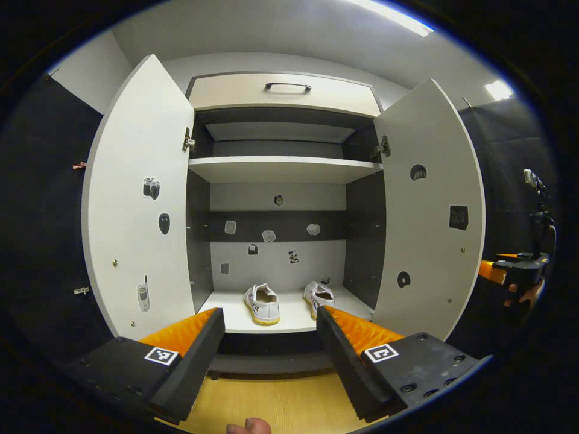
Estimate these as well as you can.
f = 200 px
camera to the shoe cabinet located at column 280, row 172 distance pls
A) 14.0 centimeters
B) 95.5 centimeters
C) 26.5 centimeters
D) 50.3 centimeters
D)
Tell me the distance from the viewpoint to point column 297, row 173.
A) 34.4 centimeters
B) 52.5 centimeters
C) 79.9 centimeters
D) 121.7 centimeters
B)
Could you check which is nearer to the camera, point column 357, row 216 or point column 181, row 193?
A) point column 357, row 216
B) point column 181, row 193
B)
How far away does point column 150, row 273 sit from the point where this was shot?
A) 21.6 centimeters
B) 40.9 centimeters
A)
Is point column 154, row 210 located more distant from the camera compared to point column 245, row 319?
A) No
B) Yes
A)
